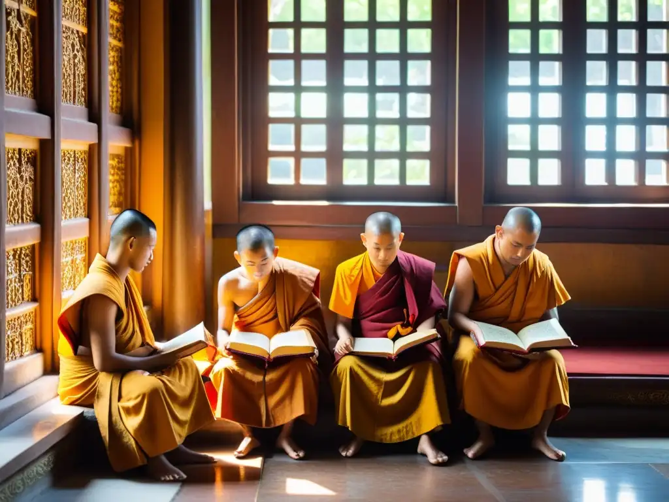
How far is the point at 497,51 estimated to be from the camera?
625 cm

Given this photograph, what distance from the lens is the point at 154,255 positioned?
5.60 meters

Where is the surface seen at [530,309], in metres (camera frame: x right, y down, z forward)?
(1.14, 0.34, 4.91)

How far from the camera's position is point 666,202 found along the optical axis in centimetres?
632

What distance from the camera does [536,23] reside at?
20.5 feet

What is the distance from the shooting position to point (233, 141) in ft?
20.1

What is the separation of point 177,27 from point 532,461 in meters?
3.49

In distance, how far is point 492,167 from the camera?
6.32 m

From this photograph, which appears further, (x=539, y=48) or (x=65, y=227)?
(x=539, y=48)

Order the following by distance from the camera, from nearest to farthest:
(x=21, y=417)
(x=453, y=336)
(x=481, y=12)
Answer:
(x=21, y=417) < (x=453, y=336) < (x=481, y=12)

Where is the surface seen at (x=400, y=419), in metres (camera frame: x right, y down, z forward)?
(0.36, 0.92, 4.59)

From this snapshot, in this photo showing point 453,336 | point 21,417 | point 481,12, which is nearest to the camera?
point 21,417

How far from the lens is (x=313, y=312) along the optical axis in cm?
492

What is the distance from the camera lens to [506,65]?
20.5 feet

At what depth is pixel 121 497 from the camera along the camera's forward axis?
3.80m

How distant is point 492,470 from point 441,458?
27 centimetres

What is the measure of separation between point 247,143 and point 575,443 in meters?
3.17

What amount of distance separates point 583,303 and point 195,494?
137 inches

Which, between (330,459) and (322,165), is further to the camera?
(322,165)

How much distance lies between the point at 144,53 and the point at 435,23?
216 cm

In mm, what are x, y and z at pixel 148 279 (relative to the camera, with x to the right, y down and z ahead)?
(-1247, 191, 5633)

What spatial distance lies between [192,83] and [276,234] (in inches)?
49.9

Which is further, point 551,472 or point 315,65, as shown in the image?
point 315,65
